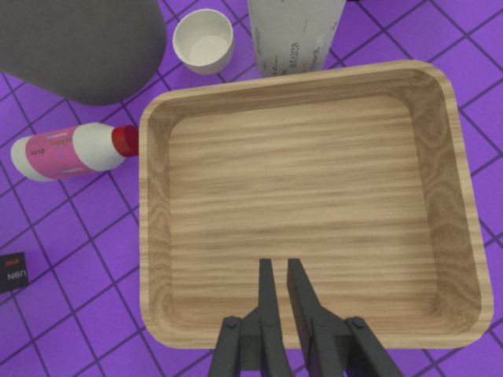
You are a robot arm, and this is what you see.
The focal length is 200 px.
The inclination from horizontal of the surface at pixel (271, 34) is 90°.
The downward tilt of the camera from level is 81°.
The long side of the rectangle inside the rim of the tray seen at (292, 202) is 0.239 m.
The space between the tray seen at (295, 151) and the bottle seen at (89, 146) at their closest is 0.018 m.
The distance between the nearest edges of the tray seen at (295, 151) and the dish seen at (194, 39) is 0.034 m.
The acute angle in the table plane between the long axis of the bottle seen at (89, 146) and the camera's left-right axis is 9°.
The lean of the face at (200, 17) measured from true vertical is 5°.
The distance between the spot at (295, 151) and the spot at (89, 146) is 0.190 m.
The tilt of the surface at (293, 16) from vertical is 0°.
